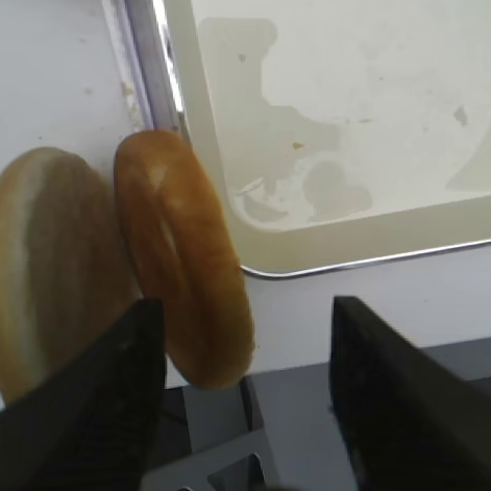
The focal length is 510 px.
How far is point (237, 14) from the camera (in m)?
0.19
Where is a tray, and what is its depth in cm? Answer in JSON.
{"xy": [369, 246], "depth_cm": 20.3}
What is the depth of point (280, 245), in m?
0.21
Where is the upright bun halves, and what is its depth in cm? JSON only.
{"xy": [183, 256], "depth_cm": 13.7}
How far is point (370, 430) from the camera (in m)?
0.09
